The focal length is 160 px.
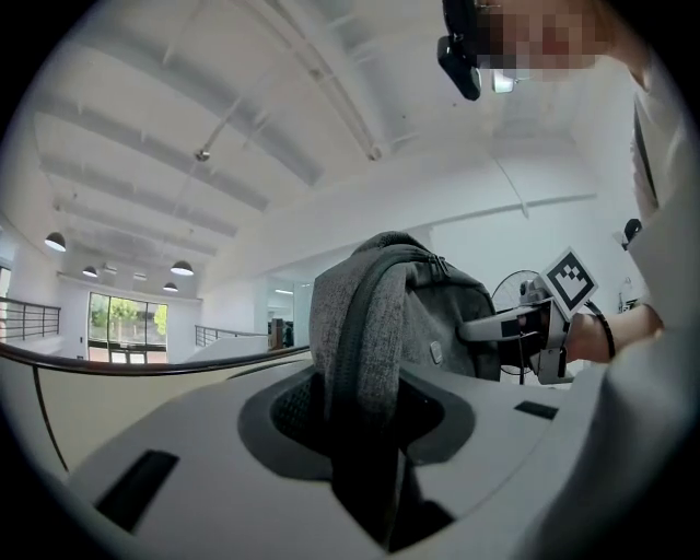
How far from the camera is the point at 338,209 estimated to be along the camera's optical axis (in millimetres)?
2308

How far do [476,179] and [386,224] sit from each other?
117.8cm

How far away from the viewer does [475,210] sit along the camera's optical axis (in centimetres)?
142.2

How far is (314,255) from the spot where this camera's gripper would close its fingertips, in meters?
2.373

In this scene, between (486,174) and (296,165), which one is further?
(296,165)

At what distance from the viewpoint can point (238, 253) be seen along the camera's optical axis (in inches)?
146.58

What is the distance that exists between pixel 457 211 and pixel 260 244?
3521 millimetres

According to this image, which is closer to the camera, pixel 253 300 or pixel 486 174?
pixel 486 174

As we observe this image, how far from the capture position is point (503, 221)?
1.290 meters

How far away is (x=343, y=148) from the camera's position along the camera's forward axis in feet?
6.793

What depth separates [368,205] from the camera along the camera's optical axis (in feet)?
6.793

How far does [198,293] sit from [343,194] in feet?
21.960

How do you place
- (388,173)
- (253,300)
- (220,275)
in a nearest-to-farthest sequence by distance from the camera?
(388,173) → (253,300) → (220,275)

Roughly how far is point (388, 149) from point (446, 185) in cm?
98.0

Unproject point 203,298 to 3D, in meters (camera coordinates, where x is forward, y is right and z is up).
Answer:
(4.880, -5.510, -0.751)

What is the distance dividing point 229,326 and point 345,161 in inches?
183.09

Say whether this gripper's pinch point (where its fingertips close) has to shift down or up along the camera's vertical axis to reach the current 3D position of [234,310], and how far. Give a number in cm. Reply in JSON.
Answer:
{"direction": "down", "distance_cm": 76.6}

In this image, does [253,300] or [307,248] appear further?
[253,300]

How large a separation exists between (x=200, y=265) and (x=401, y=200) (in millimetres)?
6842

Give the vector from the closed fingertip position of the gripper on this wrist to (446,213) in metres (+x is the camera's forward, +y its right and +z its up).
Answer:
(1.458, 0.993, 0.739)

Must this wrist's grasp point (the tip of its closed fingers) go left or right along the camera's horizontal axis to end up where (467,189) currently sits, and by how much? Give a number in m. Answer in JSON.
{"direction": "right", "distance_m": 1.252}

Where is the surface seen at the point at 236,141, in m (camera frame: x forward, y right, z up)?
(1.676, -1.671, 1.963)

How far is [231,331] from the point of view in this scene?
334.2 cm

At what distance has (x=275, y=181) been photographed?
261.3 cm

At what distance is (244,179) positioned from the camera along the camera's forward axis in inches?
96.59

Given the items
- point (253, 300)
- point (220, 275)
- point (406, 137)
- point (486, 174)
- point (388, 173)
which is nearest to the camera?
point (486, 174)

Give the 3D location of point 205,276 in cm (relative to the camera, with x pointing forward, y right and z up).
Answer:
(492.2, -547.0, 6.0)
